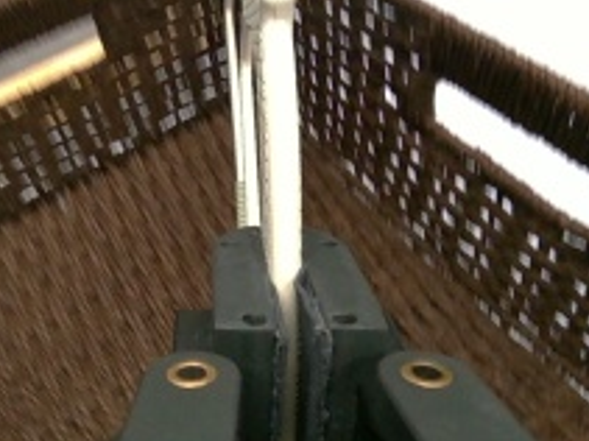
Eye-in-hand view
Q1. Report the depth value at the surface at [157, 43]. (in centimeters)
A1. 32.3 centimeters

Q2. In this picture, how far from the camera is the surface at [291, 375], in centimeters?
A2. 9.0 centimeters

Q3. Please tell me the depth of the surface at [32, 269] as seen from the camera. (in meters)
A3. 0.302 meters

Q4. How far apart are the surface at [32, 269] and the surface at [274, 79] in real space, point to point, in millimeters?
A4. 255 millimeters

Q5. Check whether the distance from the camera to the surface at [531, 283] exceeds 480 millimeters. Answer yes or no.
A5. no

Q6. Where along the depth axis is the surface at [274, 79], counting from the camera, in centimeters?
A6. 9.0 centimeters

